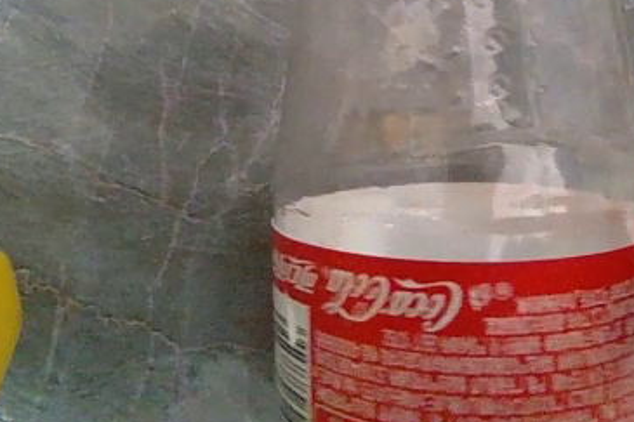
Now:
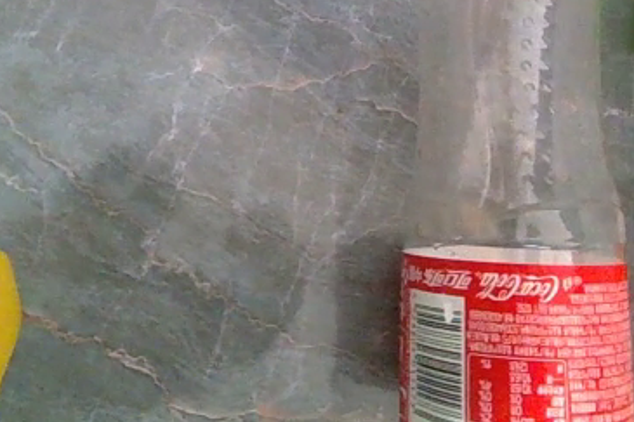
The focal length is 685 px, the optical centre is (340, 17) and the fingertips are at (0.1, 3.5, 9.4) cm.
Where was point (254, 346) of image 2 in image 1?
[109, 356]
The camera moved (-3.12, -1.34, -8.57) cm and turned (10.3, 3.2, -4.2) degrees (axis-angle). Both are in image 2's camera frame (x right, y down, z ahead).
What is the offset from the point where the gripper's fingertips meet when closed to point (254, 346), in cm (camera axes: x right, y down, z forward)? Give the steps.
In image 1: (109, 356)
Lens distortion: small
With the camera's turn undone = (109, 356) rotated by (-10.3, -3.2, 4.2) degrees = (3, 514)
Parallax in x = 3 - 254 = -251 px
Pixels from centre = 3 - 340 = -337 px
Depth = (focal length · move right - pixels from centre · move ahead) / parallax = (685 · (-3.12) - (-337) · (-8.57)) / (-251) = (-2137.2 - 2888.09) / (-251) = -5025.29 / (-251) = 20.0 cm
Right of the camera = (x - centre x) · depth / focal length = (254 - 340) · 20.0 / 685 = -2.5 cm
Down from the camera = (y - centre y) · depth / focal length = (346 - 17) · 20.0 / 685 = 9.6 cm
From the fingertips = (right, down, depth) - fingertips = (-2.5, 9.6, 20.0) - (0.1, 3.5, 9.4) = (-2.6, 6.1, 10.6) cm
Between the fingers? no
